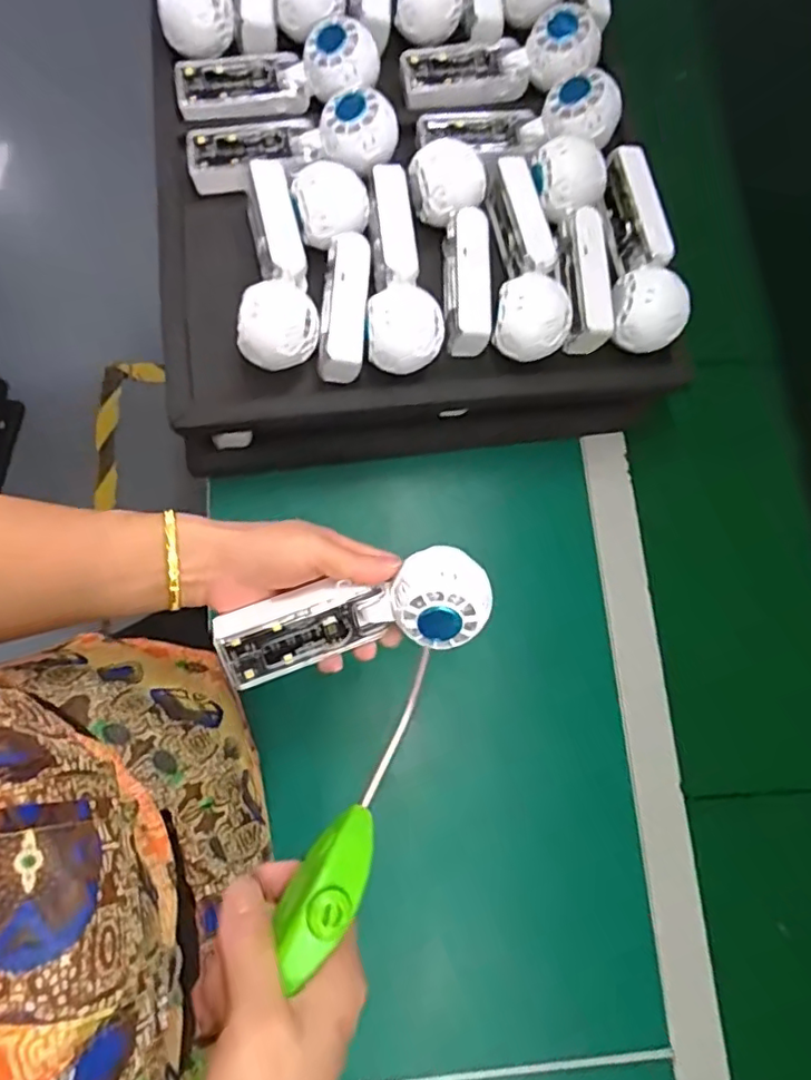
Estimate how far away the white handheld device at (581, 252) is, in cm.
52.7
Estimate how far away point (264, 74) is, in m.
0.523
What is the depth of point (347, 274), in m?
0.483
